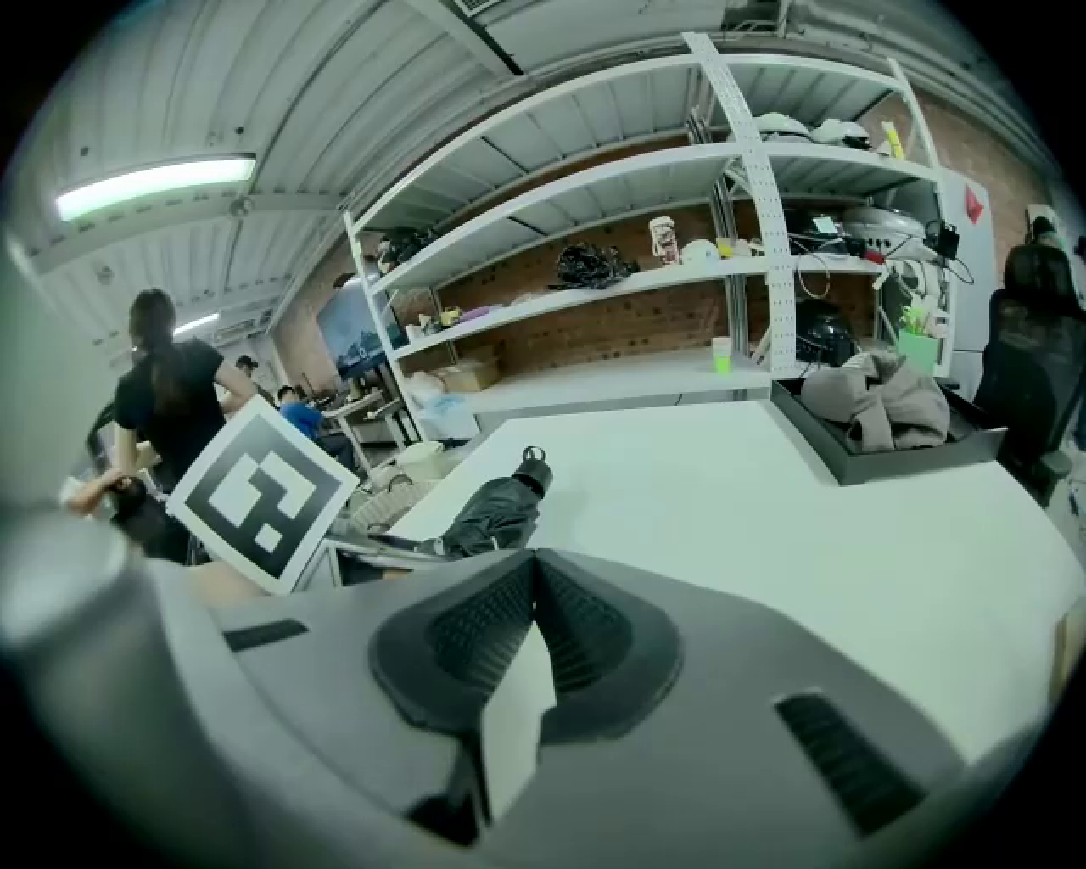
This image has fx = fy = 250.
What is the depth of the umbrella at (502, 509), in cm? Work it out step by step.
Actual span ≈ 5.6 cm
Opposite edges: (477, 488), (529, 532)
Apparent span = √((529 - 477)² + (532 - 488)²) = 68 px
Depth = focal length × actual span / apparent span = 250 × 5.6 / 68 = 20.6 cm
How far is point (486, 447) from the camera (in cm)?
45.8
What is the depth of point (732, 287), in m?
1.065
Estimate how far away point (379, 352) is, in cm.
168.2
